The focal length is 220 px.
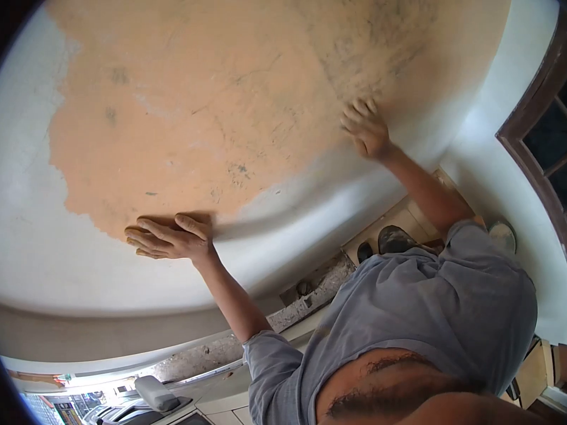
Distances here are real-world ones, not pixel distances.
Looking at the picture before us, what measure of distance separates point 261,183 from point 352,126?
188 mm

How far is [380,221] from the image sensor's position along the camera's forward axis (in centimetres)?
146.3

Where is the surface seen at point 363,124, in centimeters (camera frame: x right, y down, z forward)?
(13.8, -15.5, 34.2)

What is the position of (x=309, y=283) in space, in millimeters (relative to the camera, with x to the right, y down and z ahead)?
(213, 595, 1749)

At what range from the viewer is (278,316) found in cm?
179.6

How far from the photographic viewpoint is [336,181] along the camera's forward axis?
0.514 meters

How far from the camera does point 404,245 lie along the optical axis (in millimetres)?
640

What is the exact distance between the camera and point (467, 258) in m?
0.195

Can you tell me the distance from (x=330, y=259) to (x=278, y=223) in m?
1.201

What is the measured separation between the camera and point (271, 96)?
234 millimetres

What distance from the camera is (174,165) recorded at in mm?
236

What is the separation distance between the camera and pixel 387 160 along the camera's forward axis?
0.390 meters

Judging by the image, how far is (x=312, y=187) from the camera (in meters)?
0.482

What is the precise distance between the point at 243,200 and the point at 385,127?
0.299 metres

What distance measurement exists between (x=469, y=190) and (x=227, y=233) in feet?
5.647

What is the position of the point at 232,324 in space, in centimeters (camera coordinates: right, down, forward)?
(-11.1, 23.3, 40.4)

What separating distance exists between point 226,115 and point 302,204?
0.347 metres
